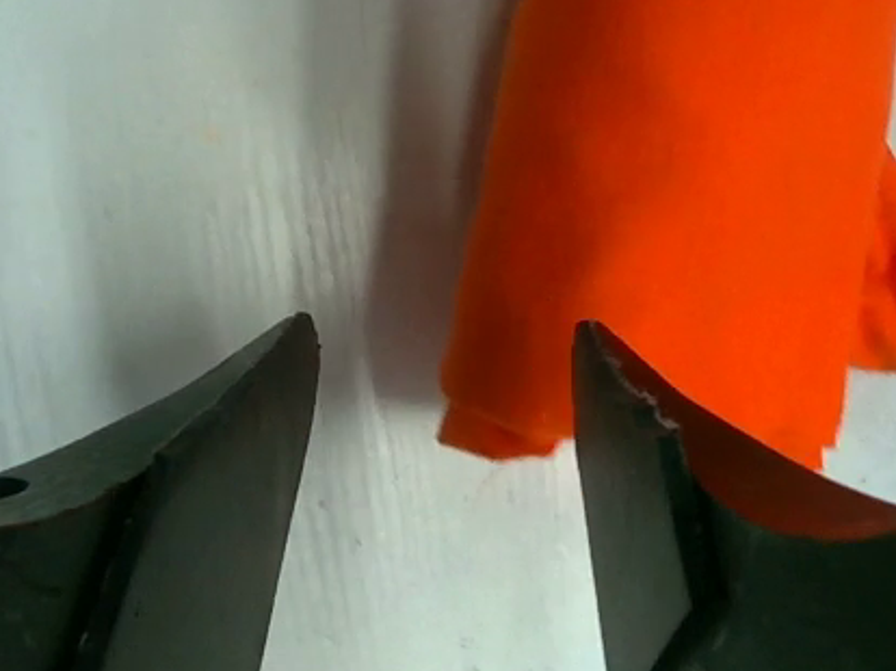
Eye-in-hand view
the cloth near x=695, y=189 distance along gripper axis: 4.1 cm.
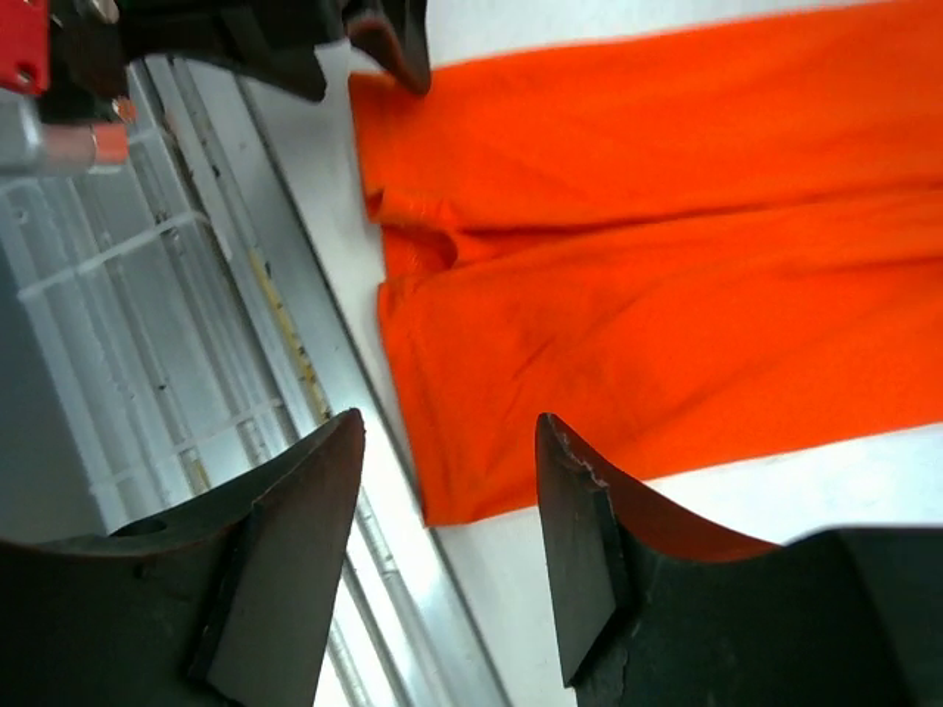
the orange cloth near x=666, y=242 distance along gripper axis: 13.0 cm.
